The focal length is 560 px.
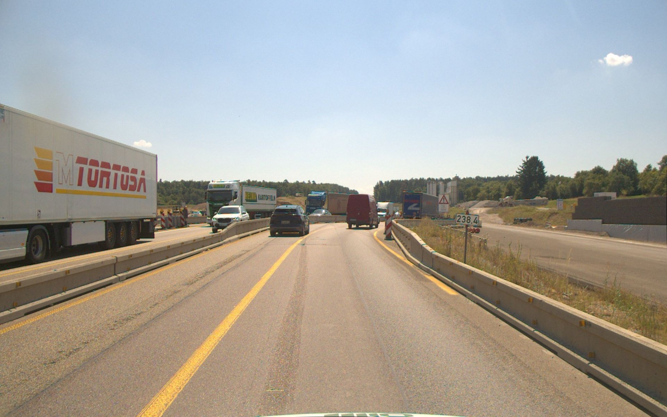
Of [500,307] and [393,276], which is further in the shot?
[393,276]

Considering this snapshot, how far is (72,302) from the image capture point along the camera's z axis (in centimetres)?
918

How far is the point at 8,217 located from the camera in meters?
14.5

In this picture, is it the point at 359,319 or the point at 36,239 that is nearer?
the point at 359,319

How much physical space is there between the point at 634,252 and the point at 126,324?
1721 inches

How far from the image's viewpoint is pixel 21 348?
618 cm

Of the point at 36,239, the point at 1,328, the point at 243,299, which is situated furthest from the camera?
the point at 36,239

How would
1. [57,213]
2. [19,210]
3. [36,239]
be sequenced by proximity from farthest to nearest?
1. [57,213]
2. [36,239]
3. [19,210]

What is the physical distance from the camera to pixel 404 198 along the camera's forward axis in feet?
242

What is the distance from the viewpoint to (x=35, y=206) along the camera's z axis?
1581 cm

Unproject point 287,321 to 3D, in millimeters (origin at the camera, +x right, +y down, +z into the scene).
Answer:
(-686, 1476, 7494)

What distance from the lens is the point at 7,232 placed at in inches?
572

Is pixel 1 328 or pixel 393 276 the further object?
pixel 393 276

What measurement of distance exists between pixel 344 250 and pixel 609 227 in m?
63.2

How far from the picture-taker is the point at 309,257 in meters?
17.1

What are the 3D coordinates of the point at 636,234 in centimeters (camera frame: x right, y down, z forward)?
(3498, 329, 6603)

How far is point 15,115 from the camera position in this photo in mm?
14756

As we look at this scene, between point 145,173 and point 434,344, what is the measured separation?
71.0 ft

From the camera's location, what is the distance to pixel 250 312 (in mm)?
8053

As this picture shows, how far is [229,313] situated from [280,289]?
2555 mm

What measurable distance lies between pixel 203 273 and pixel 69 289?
378 cm

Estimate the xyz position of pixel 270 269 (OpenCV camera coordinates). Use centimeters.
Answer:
(-168, 149, 1370)

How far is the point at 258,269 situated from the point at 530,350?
8.53 m
